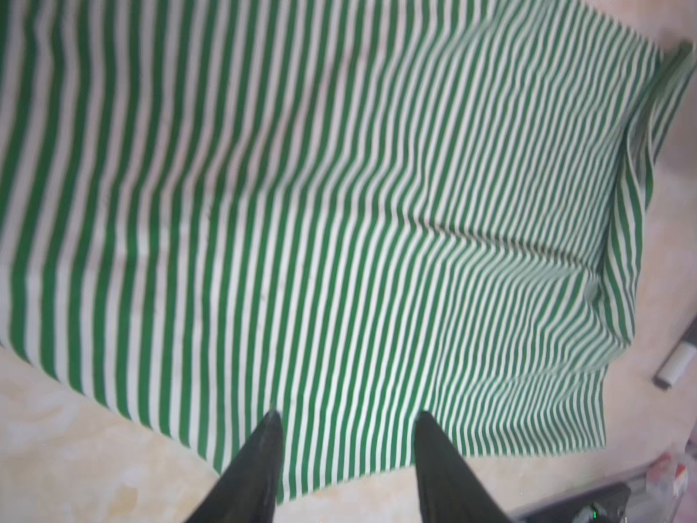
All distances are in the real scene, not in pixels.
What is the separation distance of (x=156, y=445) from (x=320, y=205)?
6.70 inches

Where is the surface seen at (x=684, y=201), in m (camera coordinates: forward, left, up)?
(0.317, -0.365, 0.061)

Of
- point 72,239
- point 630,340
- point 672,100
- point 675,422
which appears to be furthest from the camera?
point 675,422

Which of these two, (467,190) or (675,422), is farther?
(675,422)

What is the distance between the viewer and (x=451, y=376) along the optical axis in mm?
253

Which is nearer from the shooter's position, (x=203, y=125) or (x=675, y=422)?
(x=203, y=125)

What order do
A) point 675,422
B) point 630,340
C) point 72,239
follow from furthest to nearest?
point 675,422 > point 630,340 > point 72,239

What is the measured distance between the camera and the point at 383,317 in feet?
0.707

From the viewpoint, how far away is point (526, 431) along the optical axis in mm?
311

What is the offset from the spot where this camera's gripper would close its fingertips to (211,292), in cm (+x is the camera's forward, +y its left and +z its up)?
(7.6, 7.9, 3.4)

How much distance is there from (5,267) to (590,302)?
44.1 centimetres

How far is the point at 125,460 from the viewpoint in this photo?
175 millimetres

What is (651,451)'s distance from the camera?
1.419 ft

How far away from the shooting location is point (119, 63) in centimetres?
13.4

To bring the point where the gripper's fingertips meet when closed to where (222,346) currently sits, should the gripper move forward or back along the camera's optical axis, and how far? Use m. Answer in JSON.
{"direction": "forward", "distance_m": 0.086}

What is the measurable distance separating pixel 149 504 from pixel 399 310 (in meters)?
0.202

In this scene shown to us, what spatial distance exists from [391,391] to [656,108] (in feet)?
1.101

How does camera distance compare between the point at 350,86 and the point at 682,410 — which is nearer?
the point at 350,86

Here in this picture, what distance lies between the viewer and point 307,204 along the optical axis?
17.8 cm

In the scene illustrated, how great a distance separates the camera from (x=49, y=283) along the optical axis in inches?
5.66

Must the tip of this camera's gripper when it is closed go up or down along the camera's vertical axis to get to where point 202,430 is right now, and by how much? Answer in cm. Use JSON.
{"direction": "down", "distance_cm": 5.1}

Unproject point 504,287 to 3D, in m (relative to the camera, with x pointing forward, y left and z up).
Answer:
(0.252, -0.134, -0.021)

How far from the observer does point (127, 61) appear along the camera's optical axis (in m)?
0.135

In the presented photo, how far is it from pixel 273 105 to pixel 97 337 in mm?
150

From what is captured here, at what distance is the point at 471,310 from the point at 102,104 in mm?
265

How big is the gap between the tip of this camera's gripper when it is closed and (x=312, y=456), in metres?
0.157

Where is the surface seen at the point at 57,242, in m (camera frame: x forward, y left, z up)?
(0.141, 0.141, 0.009)
